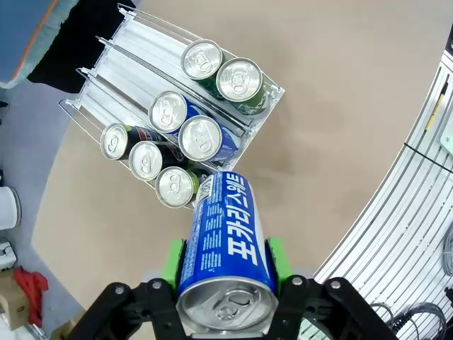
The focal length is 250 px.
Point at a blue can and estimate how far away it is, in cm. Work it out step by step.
Pixel: (224, 219)
Opposite edges: (184, 252), (270, 252)
Apparent span = 270 - 184 = 86 px
Actual span ~ 4.7 cm
Depth = focal length * actual span / apparent span = 250 * 4.7 / 86 = 13.7 cm
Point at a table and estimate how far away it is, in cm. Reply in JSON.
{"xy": [340, 84], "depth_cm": 37.6}
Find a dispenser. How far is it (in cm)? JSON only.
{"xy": [135, 53], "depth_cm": 44.9}
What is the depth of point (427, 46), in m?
0.33
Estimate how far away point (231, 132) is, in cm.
40.0
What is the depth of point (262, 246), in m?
0.13
